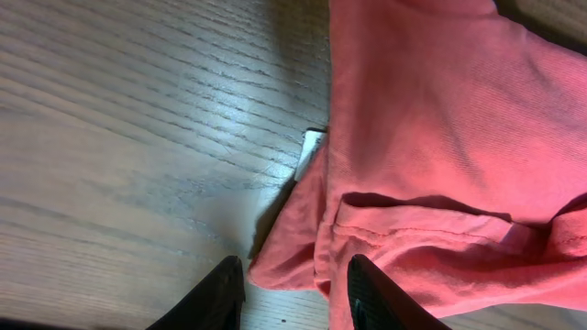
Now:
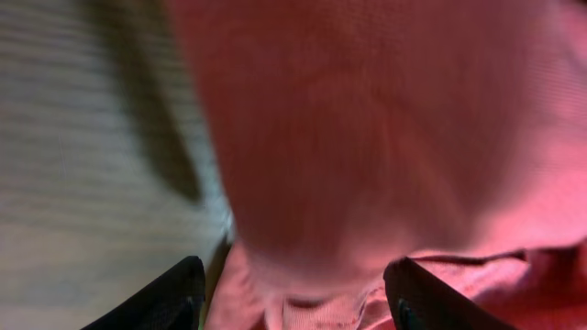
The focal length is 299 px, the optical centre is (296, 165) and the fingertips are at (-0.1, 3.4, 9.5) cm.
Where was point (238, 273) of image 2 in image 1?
[300, 200]
